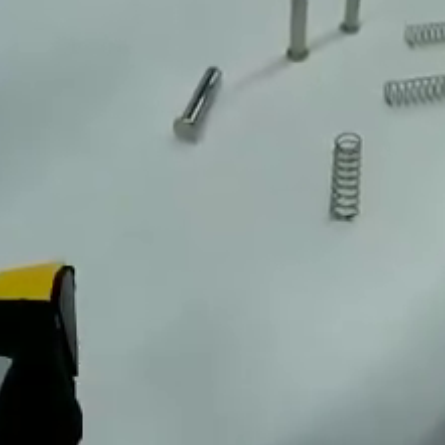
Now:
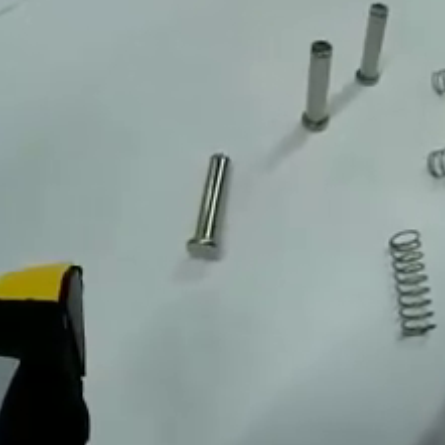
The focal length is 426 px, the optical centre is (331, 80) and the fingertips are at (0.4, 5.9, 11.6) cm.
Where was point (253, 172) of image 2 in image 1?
[239, 85]
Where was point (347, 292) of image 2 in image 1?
[293, 178]
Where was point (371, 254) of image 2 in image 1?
[320, 155]
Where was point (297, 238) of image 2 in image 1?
[262, 133]
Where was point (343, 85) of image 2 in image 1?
[325, 30]
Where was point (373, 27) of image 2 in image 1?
out of view
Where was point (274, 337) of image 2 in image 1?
[228, 202]
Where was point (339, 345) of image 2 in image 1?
[278, 217]
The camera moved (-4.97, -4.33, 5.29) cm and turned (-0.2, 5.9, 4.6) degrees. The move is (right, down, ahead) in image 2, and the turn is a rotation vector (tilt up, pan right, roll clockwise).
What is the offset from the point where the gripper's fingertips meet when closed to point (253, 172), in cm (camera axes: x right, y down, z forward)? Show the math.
Match in image 1: (239, 85)
Lens distortion: small
With the camera's turn undone = (239, 85) rotated by (0.2, -5.9, -4.6) degrees = (193, 93)
Parallax in y = 93 − 172 = -79 px
Pixels from centre = 93 − 80 = 13 px
Depth = (focal length × move down − pixels from centre × move ahead) / parallax = (426 × (-4.33) − 13 × 5.29) / (-79) = (-1844.58 − 68.77) / (-79) = -1913.35 / (-79) = 24.2 cm
Right of the camera ≈ -4.6 cm
Down from the camera ≈ 5.4 cm
From the fingertips = (right, down, depth) − fingertips = (-4.6, 5.4, 24.2) − (0.4, 5.9, 11.6) = (-5.0, -0.5, 12.6) cm
Between the fingers? no
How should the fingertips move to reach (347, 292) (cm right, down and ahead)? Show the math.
Match in image 1: (293, 178)
Lens distortion: too large to triangulate
Depth by eye ≈ 18.3 cm
Right of the camera ≈ 0.7 cm
Down from the camera ≈ 10.0 cm
From the fingertips = (right, down, depth) − fingertips = (0.7, 10.0, 18.3) − (0.4, 5.9, 11.6) = (0.3, 4.1, 6.7) cm
Between the fingers? no
